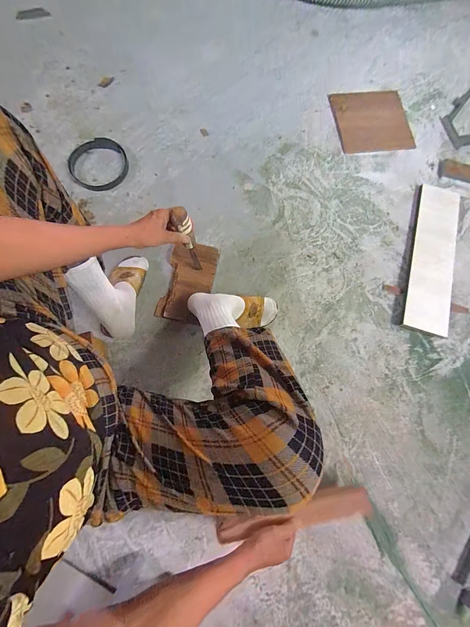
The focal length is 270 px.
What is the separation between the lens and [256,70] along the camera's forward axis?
87.8 centimetres

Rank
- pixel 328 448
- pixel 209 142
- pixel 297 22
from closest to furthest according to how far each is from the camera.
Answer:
pixel 328 448, pixel 209 142, pixel 297 22

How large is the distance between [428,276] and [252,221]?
507mm

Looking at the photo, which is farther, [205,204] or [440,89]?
[440,89]

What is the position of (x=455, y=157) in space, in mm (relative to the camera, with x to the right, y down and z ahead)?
(672, -476, 814)

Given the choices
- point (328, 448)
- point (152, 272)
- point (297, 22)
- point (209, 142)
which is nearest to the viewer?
point (328, 448)

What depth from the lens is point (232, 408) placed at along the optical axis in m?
0.34

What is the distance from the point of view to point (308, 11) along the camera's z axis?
0.90 m

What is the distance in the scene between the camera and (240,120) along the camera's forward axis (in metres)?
0.83

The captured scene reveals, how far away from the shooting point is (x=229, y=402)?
0.36 m

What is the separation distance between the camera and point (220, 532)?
476 millimetres

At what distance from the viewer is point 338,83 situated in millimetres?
847

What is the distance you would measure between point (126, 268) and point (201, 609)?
645 mm

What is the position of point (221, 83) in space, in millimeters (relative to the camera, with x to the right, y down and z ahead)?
(-45, -745, 866)

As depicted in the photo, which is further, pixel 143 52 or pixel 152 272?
pixel 143 52

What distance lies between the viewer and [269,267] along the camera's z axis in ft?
2.43

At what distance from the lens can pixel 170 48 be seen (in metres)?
0.88

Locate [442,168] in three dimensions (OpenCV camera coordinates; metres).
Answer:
(0.625, -0.436, 0.804)

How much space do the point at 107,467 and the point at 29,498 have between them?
152 mm

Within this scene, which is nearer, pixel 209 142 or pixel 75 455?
pixel 75 455

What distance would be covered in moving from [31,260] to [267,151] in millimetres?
723

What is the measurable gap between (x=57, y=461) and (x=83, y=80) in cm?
105.0

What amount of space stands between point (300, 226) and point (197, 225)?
29.3 cm
